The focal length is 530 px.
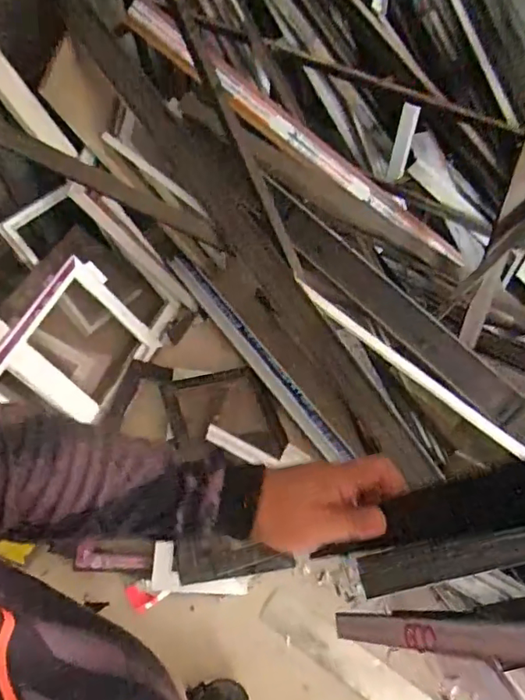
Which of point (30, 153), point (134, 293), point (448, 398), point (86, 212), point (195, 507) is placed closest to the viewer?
point (195, 507)

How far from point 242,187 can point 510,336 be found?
0.934 metres

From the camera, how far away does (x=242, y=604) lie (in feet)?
4.179

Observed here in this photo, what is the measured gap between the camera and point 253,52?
1622 mm

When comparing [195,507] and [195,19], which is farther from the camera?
[195,19]

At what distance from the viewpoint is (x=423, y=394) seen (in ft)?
4.736

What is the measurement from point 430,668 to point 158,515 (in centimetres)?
105.8

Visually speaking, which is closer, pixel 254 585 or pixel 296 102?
pixel 254 585

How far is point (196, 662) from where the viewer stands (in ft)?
4.016

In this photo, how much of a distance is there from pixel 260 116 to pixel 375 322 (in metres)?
0.662

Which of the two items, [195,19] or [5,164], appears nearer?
[5,164]

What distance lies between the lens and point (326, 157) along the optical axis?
1515 millimetres

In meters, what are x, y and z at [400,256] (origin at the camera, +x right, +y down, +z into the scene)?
(0.436, -0.294, 1.665)

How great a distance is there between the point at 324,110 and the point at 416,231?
0.467 metres

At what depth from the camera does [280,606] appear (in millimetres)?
1271

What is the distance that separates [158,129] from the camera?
62.60 inches

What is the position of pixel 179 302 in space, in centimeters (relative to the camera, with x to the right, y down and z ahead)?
(-27.1, -15.4, 172.0)

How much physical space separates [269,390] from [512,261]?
2.571 feet

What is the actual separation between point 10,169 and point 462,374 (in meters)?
1.376

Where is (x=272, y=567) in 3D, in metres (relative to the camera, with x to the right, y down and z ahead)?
(0.025, 0.539, 1.305)

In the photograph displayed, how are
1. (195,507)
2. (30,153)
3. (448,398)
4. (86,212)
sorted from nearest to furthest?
(195,507), (30,153), (448,398), (86,212)

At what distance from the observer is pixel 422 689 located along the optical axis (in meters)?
1.165

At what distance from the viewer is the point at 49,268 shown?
159.5 cm
